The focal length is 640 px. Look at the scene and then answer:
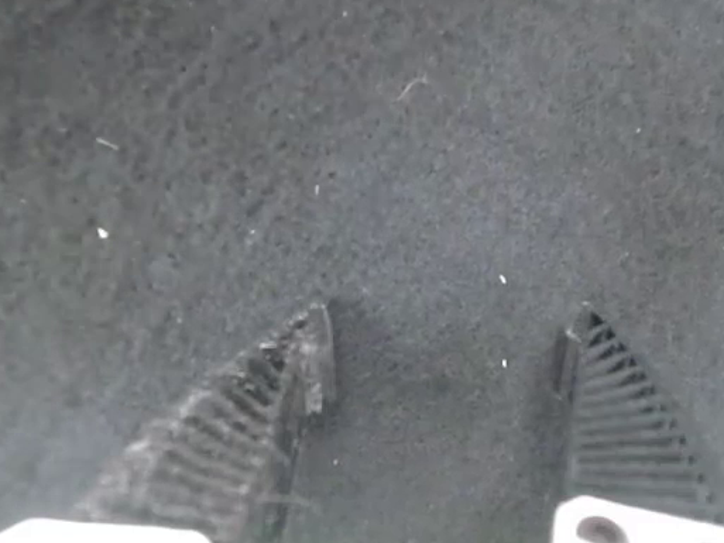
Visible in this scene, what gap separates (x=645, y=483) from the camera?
8.4 cm

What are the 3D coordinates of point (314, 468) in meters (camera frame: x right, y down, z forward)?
(-0.010, 0.040, 0.131)

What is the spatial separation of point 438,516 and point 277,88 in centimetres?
9.4

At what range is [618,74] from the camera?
0.128 metres

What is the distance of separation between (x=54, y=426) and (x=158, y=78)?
65mm

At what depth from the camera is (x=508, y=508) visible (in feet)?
0.466

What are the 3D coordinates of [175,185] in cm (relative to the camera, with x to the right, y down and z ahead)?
(-3.3, -1.6, 11.6)

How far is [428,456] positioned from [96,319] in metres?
0.071

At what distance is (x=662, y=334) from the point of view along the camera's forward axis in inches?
5.56

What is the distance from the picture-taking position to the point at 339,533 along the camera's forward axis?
135mm

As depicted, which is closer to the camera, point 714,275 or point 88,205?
point 88,205

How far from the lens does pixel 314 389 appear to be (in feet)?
0.376

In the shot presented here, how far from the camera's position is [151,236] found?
11.6cm

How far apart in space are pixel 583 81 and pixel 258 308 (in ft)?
0.259

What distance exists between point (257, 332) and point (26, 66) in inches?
2.37

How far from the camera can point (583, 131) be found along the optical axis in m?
0.129

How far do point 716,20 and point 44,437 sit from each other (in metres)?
0.155

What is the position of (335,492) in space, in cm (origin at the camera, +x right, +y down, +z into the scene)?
(-0.5, 4.5, 13.3)

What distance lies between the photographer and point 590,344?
11.5 centimetres
